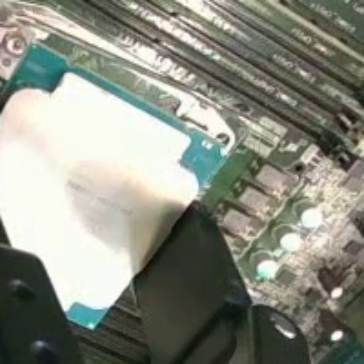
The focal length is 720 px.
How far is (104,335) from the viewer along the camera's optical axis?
303 millimetres

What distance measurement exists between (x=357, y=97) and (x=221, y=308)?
15.8cm

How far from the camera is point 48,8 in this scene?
23.8 cm

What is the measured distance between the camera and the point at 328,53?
0.860ft

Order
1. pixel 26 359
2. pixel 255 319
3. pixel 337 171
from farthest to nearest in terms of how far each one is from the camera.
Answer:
pixel 337 171 > pixel 255 319 > pixel 26 359

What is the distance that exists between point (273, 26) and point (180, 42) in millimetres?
31

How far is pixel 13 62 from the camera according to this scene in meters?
0.24

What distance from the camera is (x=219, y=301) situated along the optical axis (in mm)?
128

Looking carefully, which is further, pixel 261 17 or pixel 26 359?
pixel 261 17

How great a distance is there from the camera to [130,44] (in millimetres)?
249

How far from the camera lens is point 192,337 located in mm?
131

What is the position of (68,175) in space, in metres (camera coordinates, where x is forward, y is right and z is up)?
(0.138, -0.022, 0.001)

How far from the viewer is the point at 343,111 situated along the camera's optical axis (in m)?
0.27

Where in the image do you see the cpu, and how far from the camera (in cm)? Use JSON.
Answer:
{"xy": [81, 192], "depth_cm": 13.9}

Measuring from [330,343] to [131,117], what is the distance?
215 millimetres

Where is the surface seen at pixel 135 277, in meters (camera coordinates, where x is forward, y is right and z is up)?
(0.153, -0.010, -0.020)

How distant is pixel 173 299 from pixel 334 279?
0.583 feet
